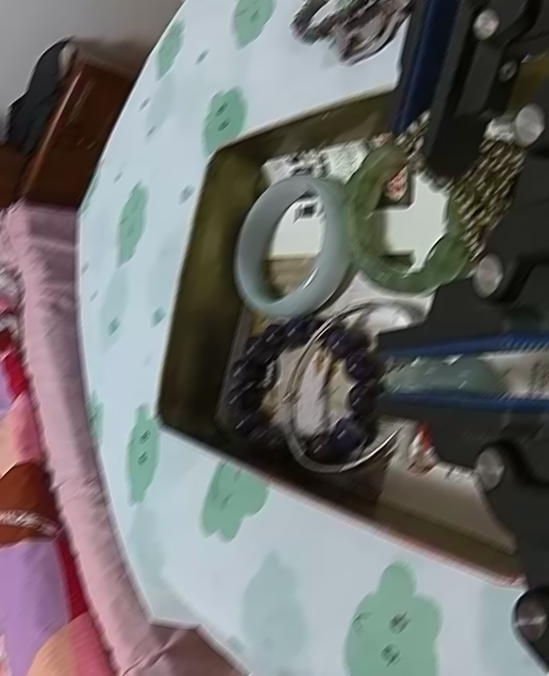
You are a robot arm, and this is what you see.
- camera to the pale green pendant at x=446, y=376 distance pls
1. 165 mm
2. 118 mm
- 2
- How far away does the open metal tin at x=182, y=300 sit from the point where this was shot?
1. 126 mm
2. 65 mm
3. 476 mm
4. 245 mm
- 4
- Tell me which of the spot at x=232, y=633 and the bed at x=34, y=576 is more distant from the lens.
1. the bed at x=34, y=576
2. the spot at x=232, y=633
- 1
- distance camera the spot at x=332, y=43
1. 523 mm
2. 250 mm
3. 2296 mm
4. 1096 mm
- 2
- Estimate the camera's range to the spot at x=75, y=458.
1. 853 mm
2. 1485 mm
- 1
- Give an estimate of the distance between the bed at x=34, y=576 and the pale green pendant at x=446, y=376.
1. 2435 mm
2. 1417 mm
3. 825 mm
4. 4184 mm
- 3
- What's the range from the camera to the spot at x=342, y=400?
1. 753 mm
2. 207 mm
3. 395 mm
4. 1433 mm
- 2
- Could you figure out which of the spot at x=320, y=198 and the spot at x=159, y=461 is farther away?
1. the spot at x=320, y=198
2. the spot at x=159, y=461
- 2
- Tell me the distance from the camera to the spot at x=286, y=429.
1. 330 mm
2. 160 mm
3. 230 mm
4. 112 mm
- 3
